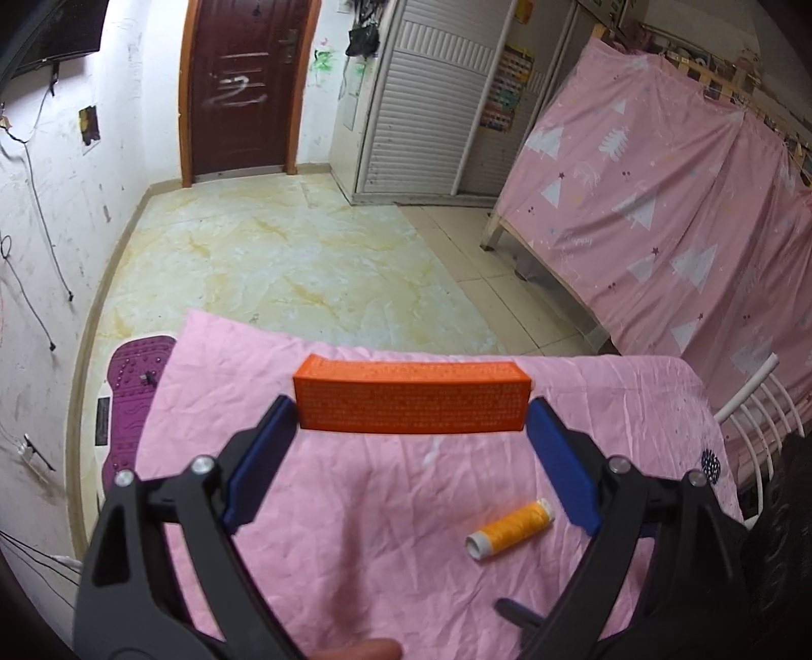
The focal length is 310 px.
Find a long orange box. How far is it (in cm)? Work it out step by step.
Position in the image: (411, 399)
Edge pixels: (410, 434), (413, 361)
Size in the image = sqrt((413 - 410)**2 + (434 - 361)**2) = 73 px
True size ~ 2.7 cm
Distance = focal length * true size / size in the image = 310 * 2.7 / 73 = 11.5 cm
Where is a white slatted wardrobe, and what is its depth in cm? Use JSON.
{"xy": [432, 102], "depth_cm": 153.5}
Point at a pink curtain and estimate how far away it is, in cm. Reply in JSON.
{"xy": [660, 203], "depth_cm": 95.1}
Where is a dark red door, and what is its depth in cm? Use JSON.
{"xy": [239, 87], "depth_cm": 140.0}
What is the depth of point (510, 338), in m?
1.387
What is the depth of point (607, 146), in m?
1.076
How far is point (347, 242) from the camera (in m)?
1.589
